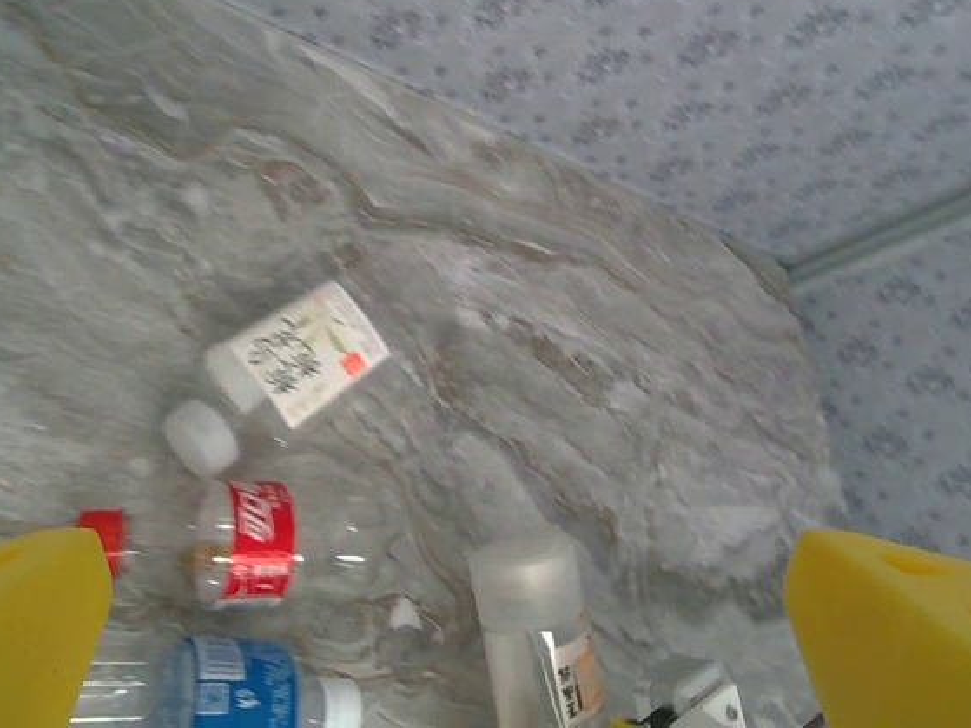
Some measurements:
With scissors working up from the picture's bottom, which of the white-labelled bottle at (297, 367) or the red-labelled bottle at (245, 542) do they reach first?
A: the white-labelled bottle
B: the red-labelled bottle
B
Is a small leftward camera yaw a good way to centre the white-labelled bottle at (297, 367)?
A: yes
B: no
A
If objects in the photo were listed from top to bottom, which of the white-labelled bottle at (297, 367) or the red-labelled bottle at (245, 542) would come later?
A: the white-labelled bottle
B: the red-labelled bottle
B
